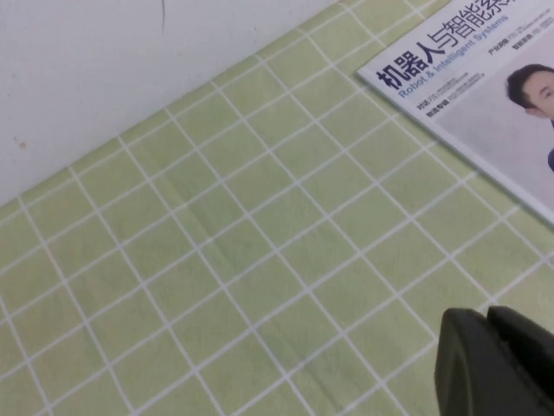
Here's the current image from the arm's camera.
The book at pixel (472, 95) has a depth from the camera of 48 cm.
For the surface at (313, 156) versus the surface at (48, 15), closer to the camera is the surface at (48, 15).
Seen from the camera, the surface at (142, 135) lies at a depth of 51 cm.
As for the surface at (241, 74) and the surface at (326, 360), the farther away is the surface at (241, 74).
The distance between the camera and the surface at (228, 342) comes out to 40 cm.
